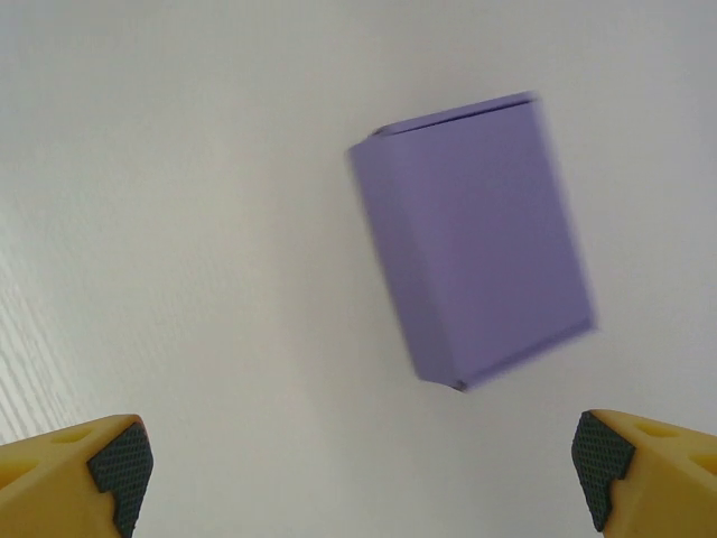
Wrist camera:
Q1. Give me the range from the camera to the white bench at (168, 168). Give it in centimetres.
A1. 22.9 cm

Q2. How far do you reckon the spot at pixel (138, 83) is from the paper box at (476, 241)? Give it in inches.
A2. 7.6 in

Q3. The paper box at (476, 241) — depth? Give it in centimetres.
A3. 21.9 cm

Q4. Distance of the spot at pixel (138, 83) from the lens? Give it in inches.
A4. 8.9 in

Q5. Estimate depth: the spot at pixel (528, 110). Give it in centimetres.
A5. 23.1 cm

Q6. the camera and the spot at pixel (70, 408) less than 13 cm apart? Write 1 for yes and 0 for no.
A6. 0

